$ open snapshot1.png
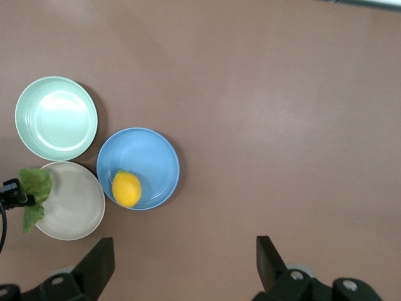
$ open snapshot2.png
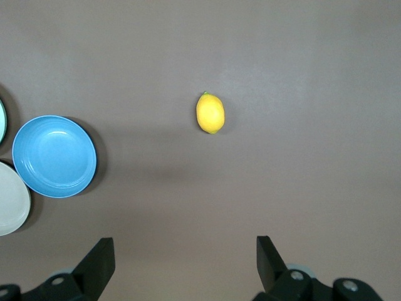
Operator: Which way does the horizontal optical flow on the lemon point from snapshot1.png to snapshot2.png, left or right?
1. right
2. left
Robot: 1
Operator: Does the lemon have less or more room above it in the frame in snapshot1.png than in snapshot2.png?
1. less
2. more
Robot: 2
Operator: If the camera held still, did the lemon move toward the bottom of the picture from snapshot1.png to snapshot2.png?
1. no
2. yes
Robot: 1
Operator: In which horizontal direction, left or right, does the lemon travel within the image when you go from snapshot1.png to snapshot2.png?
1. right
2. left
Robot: 1
